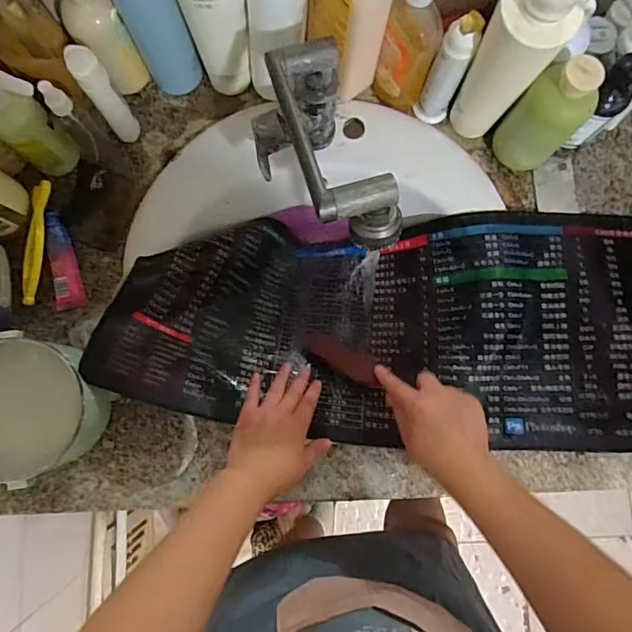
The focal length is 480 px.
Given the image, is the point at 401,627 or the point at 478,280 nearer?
the point at 401,627

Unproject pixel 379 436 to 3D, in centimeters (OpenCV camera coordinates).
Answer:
(7.5, 14.4, 57.5)

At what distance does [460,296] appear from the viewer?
0.615 metres

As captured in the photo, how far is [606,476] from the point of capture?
596mm

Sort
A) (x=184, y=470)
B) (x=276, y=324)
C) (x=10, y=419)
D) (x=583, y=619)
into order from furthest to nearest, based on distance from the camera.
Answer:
1. (x=276, y=324)
2. (x=184, y=470)
3. (x=10, y=419)
4. (x=583, y=619)

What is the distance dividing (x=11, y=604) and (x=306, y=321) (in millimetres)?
586

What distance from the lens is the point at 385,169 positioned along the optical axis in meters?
0.639

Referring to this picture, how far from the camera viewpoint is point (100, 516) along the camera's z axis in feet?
3.097

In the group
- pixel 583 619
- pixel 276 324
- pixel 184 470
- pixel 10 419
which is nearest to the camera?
pixel 583 619

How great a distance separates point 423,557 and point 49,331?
564 millimetres

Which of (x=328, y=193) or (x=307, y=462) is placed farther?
(x=307, y=462)

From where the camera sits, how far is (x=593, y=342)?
0.598 metres

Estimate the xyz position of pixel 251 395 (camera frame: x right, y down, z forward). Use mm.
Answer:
(-77, 94, 568)

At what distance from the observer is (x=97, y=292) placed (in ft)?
1.949

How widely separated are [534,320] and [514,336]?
0.117 ft

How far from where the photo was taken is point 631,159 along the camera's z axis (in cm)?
65.1

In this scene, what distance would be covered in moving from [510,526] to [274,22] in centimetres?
54.1

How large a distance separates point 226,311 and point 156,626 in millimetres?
350

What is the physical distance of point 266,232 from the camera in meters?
0.665

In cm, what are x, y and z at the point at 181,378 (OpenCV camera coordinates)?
(-15.7, 7.3, 56.3)

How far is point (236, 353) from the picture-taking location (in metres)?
0.610

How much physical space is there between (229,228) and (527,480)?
0.498m

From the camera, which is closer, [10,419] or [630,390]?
[10,419]
